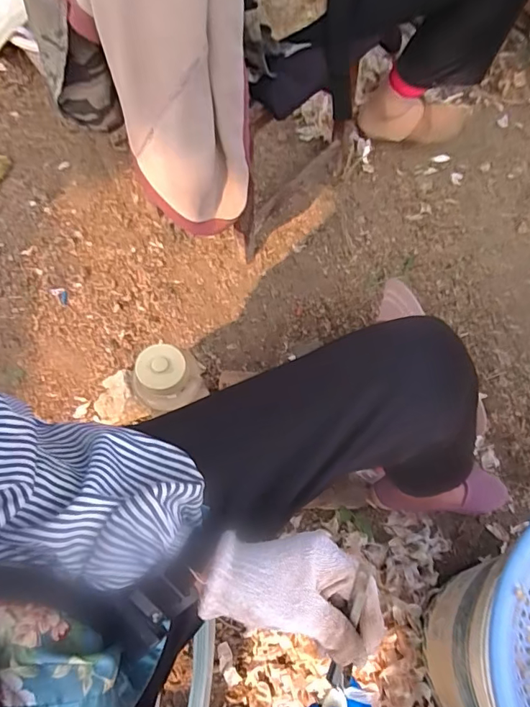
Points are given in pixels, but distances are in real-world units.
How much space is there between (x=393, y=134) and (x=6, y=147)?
817mm

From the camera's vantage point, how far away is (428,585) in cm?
68.5

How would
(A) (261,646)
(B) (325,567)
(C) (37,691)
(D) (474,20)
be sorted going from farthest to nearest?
(D) (474,20) > (A) (261,646) > (B) (325,567) > (C) (37,691)

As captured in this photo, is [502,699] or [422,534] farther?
[422,534]

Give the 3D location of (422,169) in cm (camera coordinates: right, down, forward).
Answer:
(35.1, -38.2, 111.1)

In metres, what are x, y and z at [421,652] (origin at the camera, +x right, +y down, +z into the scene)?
(0.238, 0.454, 0.620)

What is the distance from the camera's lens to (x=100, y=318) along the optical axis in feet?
3.119

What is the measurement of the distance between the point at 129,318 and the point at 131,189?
295 mm

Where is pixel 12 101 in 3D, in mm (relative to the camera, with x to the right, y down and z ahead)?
(-538, -517, 1195)

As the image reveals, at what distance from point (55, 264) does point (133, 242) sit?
0.158 m

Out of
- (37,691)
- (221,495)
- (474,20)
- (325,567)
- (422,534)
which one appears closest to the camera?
(37,691)

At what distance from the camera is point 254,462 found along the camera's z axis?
0.368 meters

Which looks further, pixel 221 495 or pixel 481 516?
pixel 481 516

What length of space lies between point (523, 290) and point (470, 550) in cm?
54.3

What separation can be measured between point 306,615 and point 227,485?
118 mm

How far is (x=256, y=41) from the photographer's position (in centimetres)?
68.7

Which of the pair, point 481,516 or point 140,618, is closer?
point 140,618

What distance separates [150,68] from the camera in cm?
62.7

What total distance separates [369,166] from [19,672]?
3.581 feet

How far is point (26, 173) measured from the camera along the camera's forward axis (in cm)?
110.2

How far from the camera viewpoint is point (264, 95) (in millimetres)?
766

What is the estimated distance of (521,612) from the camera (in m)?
0.407

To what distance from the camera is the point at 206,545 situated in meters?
0.320
